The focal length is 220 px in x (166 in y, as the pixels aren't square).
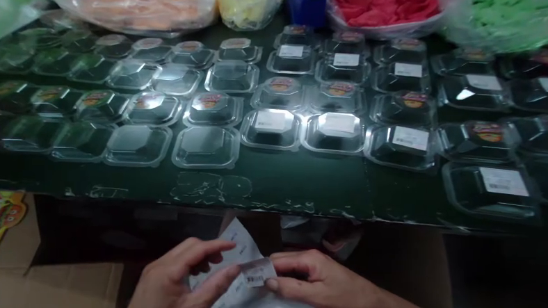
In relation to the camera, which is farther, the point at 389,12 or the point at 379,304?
the point at 389,12

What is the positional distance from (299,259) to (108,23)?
0.64 metres

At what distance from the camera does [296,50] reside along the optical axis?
39.0 cm

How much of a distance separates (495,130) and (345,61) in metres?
0.23

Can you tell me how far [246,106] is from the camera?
344mm

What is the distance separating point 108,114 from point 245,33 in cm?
38.2

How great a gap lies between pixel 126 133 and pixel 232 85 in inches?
7.59

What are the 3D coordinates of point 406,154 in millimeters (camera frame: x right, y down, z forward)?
(168, 3, 300)

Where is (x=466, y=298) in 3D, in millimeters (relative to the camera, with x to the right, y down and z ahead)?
(721, 723, 854)

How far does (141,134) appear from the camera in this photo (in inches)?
12.00

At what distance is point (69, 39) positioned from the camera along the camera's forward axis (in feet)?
1.34

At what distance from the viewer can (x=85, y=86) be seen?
0.36 metres

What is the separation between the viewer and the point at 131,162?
27.6cm

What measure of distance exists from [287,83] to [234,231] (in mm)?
318

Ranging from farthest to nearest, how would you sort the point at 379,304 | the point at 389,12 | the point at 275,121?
1. the point at 389,12
2. the point at 275,121
3. the point at 379,304

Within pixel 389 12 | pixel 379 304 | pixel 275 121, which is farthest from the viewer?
pixel 389 12

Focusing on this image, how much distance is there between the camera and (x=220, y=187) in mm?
263

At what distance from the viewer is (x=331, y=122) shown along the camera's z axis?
29.6cm

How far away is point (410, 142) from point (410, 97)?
0.10 meters

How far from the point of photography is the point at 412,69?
366 millimetres

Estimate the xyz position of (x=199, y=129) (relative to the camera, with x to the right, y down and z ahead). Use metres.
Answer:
(-0.110, -0.047, 0.312)
